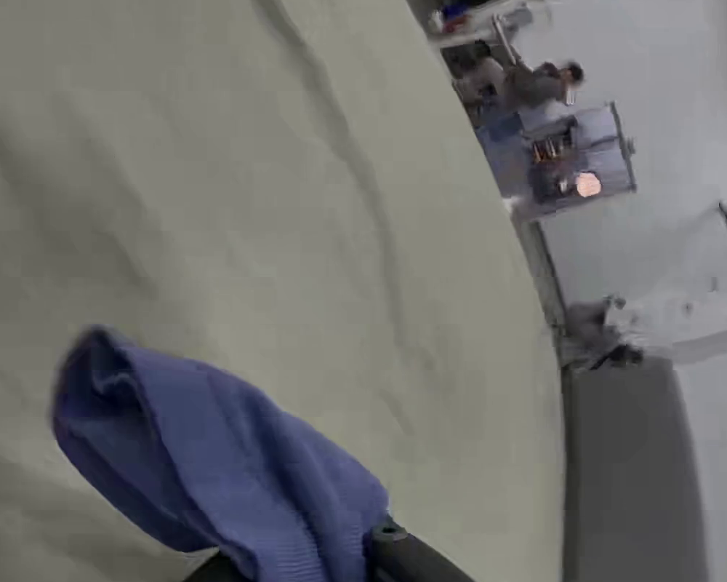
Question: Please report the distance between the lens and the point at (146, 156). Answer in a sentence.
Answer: That's 9.9 inches.

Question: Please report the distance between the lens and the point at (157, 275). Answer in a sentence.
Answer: That's 9.4 inches.

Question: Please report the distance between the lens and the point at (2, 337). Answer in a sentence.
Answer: That's 5.9 inches.

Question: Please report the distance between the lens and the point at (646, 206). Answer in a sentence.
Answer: That's 248.2 inches.

